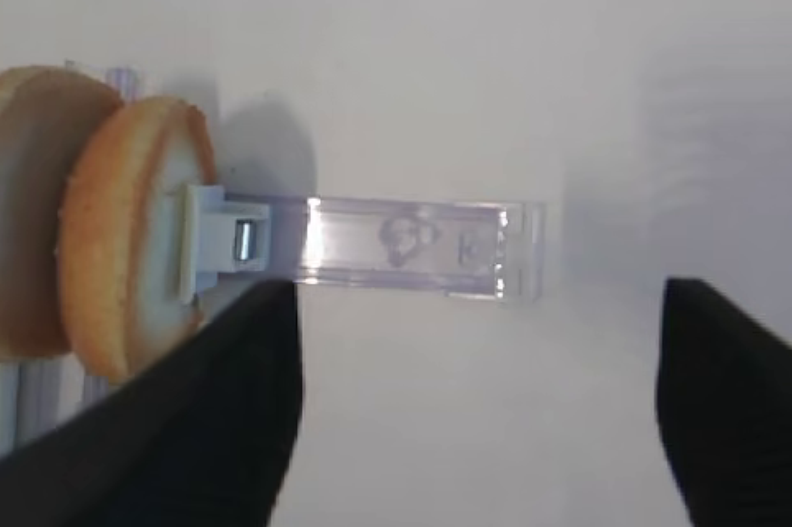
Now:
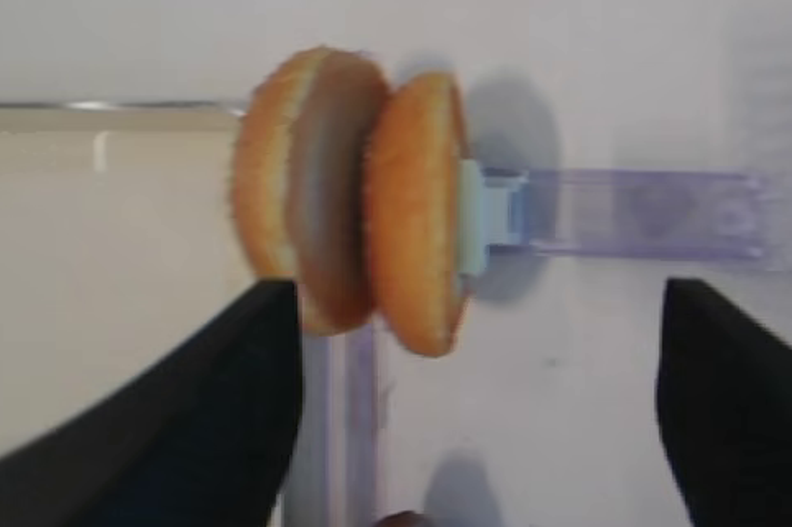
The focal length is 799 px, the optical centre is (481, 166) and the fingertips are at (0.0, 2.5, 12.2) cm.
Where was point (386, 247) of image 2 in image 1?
[67, 273]
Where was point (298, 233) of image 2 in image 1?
out of view
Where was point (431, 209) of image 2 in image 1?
[114, 237]
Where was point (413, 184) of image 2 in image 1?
[98, 211]
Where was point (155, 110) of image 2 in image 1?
out of view
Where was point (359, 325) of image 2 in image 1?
[61, 352]
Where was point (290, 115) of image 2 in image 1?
out of view
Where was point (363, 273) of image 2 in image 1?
[55, 299]
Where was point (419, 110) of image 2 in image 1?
[120, 136]
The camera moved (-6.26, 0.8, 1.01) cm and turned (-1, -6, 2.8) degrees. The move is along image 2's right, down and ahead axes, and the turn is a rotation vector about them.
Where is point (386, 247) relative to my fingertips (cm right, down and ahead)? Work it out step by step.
Same point in image 1: (67, 273)
Lens distortion: small
Corrected for the turn = (67, 273) rotated by (1, 6, -2.8) degrees = (174, 271)
Disparity in x = 174 - 386 = -212 px
Pixels from centre = 174 - 481 = -307 px
Depth = (focal length × move right - pixels from centre × move ahead) / disparity = (799 × (-6.26) - (-307) × 1.01) / (-212) = (-5001.74 - (-310.07)) / (-212) = -4691.67 / (-212) = 22.1 cm
Right of the camera = (x - centre x) × depth / focal length = (386 - 481) × 22.1 / 799 = -2.6 cm
Down from the camera = (y - centre y) × depth / focal length = (247 - 166) × 22.1 / 799 = 2.2 cm
From the fingertips = (right, down, depth) - fingertips = (-2.6, 2.2, 22.1) - (0.0, 2.5, 12.2) = (-2.6, -0.3, 9.9) cm
Between the fingers? no
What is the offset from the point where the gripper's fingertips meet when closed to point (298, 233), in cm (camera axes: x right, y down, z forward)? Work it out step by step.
Same point in image 1: out of view, so can't triangulate
Estimated depth ≈ 22.0 cm
Right of the camera = (x - centre x) × depth / focal length = (298 - 481) × 22.0 / 799 = -5.0 cm
Down from the camera = (y - centre y) × depth / focal length = (233 - 166) × 22.0 / 799 = 1.8 cm
From the fingertips = (right, down, depth) - fingertips = (-5.0, 1.8, 22.0) - (0.0, 2.5, 12.2) = (-5.0, -0.7, 9.8) cm
Between the fingers? no
